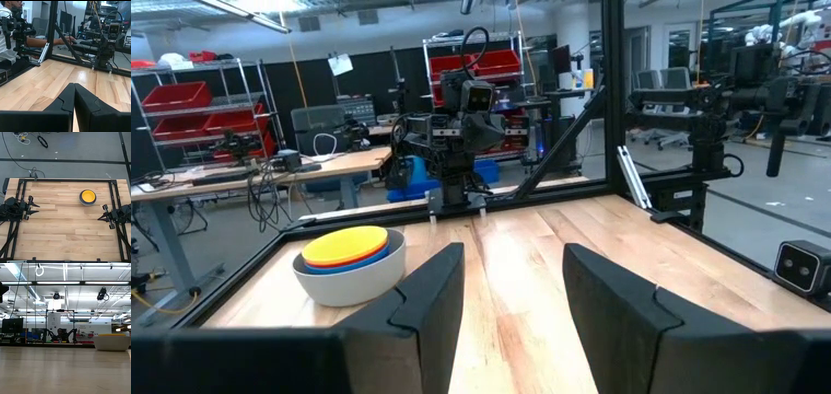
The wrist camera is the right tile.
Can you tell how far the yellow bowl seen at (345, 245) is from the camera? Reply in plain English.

Estimated at 51 cm.

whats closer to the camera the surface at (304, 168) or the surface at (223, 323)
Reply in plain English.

Going with the surface at (223, 323).

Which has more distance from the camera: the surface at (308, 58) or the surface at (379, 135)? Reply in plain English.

The surface at (308, 58), I'd say.

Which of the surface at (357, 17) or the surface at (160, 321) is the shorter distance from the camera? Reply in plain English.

The nearer one is the surface at (160, 321).

